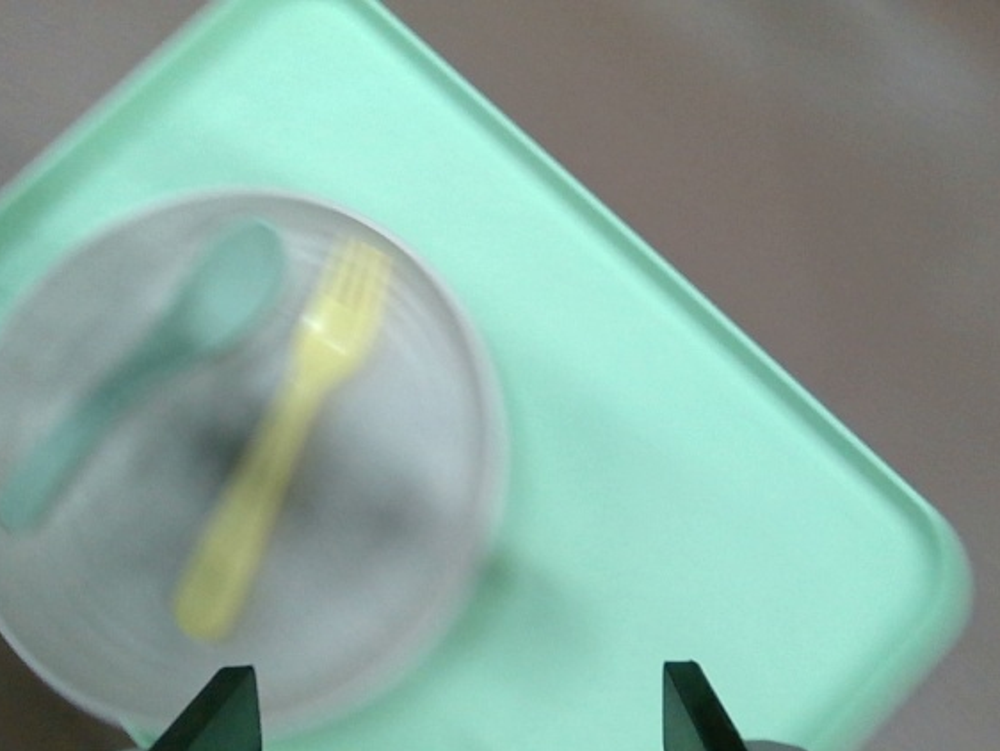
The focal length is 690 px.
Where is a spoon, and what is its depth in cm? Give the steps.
Location: (232, 283)
Opposite edges: (15, 531), (276, 232)
Apparent span = √((276 − 15)² + (531 − 232)²) = 397 px
Physical span ≈ 15.0 cm
Distance from the camera = focal length × physical span ÷ apparent span = 690 × 15.0 ÷ 397 = 26.1 cm
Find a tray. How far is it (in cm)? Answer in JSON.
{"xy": [694, 515], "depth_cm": 26.1}
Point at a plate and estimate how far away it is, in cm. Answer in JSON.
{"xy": [387, 520], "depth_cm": 26.3}
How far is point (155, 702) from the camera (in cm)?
24.4
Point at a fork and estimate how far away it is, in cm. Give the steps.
Location: (338, 324)
Opposite edges: (187, 634), (377, 247)
Apparent span = √((377 − 187)² + (634 − 247)²) = 431 px
Physical span ≈ 16.2 cm
Distance from the camera = focal length × physical span ÷ apparent span = 690 × 16.2 ÷ 431 = 25.9 cm
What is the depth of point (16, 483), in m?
0.258
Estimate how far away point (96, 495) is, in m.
0.267
